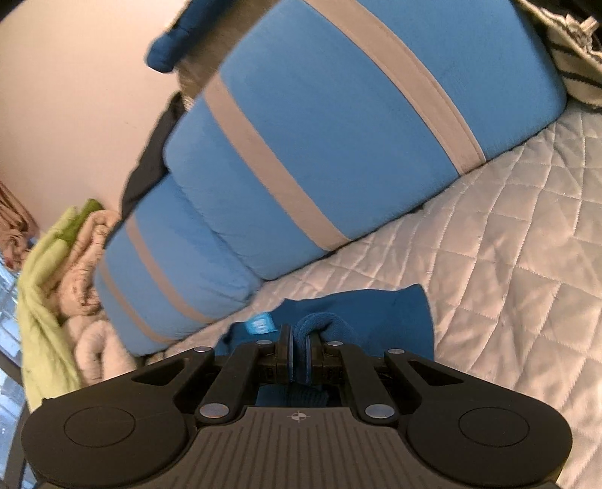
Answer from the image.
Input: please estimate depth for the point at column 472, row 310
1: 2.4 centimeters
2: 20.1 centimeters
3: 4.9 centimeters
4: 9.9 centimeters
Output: 2
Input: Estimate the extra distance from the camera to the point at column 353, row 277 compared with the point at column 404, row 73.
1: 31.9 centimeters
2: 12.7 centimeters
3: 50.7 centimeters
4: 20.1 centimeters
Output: 2
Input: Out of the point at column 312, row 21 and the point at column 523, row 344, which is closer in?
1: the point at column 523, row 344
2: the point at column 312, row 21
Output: 1
